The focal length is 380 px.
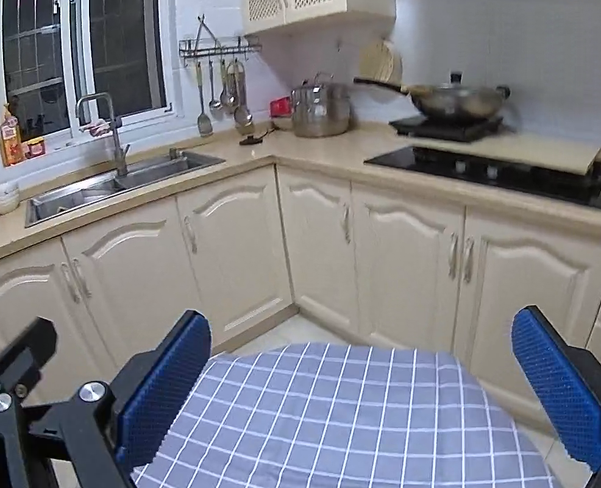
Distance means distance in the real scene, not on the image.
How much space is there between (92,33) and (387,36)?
1.42 m

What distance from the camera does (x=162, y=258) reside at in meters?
1.28

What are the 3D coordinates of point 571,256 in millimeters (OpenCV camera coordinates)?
(622, 43, 709)

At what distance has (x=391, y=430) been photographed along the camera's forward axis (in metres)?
0.41

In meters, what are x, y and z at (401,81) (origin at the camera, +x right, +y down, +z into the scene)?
(0.437, -0.726, 1.521)

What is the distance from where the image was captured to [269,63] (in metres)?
1.95

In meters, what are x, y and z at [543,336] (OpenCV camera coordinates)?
(0.065, 0.027, 0.085)

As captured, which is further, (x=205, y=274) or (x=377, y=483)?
(x=205, y=274)

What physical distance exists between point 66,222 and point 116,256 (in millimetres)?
213

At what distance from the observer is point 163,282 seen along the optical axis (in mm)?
1309

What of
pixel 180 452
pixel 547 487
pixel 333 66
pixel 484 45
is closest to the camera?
pixel 547 487

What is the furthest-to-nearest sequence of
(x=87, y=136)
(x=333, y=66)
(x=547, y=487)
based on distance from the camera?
(x=333, y=66) > (x=87, y=136) > (x=547, y=487)

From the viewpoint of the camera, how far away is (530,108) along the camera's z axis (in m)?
1.12

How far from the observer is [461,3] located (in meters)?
1.15

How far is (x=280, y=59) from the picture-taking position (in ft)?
6.48

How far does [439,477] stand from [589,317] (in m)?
0.68

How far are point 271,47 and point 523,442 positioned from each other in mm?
2114

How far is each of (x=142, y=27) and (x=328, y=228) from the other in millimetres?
1366

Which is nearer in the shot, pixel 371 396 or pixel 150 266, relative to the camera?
pixel 371 396

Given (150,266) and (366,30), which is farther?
(366,30)

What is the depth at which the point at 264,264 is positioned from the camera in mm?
1597

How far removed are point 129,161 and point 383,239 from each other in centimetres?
120.9

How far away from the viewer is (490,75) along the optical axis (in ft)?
3.92
